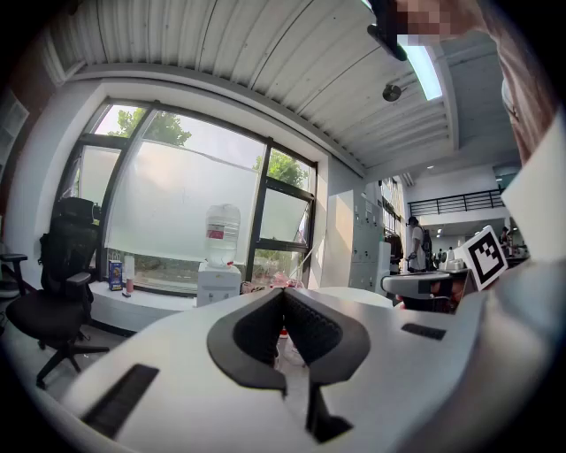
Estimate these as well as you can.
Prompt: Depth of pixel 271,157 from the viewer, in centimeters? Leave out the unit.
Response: 185.8

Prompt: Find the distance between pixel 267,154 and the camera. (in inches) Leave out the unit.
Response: 67.9

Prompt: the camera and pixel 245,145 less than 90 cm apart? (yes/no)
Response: No

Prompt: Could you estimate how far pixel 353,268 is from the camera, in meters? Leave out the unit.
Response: 1.421

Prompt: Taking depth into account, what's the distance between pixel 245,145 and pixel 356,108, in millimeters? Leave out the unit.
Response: 1610

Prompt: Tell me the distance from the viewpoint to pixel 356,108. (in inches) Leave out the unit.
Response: 51.7

